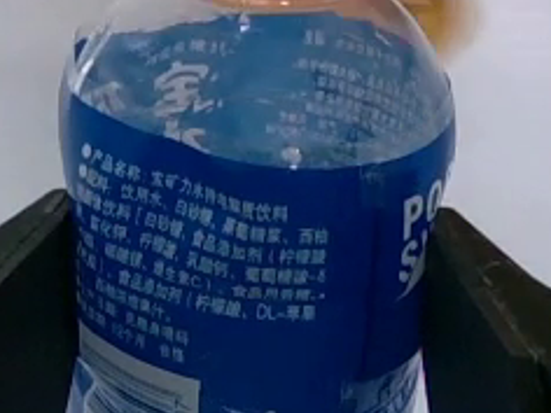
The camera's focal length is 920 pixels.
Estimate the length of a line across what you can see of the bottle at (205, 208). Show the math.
Actual size: about 5.0 cm
Opposite edges: (75, 208), (437, 208)
Size in pixels = 437 - 75 = 362 px
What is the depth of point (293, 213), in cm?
11.2
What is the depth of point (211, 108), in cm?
11.2
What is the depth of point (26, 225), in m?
0.127
